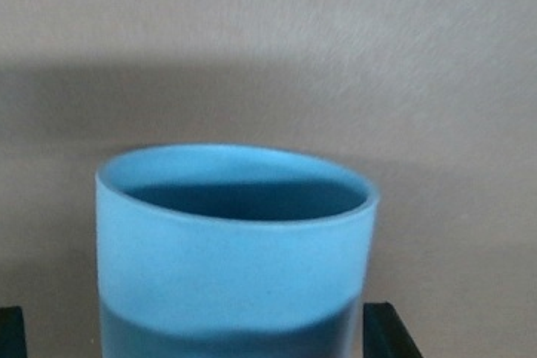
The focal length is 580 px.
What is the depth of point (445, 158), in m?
0.20
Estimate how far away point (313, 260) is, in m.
0.14
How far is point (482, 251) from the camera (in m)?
0.20
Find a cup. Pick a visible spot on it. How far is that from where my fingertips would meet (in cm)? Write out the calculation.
Where the fingertips would meet: pixel (195, 318), depth ≈ 16.4 cm
Cup: pixel (235, 244), depth ≈ 13.2 cm
Ahead = object depth - fingertip depth = 13.2 - 16.4 = -3.2 cm
Right of the fingertips ≈ 1.1 cm
Down from the fingertips ≈ -2.9 cm
Distance = sqrt(ahead^2 + right^2 + down^2) = sqrt((-3.2)^2 + 1.1^2 + (-2.9)^2) = 4.5 cm
